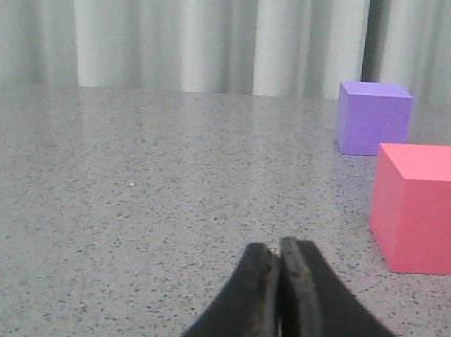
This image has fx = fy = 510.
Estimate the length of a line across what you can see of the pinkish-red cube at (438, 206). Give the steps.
Physical size ≈ 8.3 cm
Edges: (433, 273), (444, 145)
Size in the image = √((444 − 433)² + (273 − 145)²) = 128 px
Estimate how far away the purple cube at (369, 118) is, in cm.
48.9
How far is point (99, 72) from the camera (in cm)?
69.3
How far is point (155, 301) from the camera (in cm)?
26.5
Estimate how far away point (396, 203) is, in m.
0.296
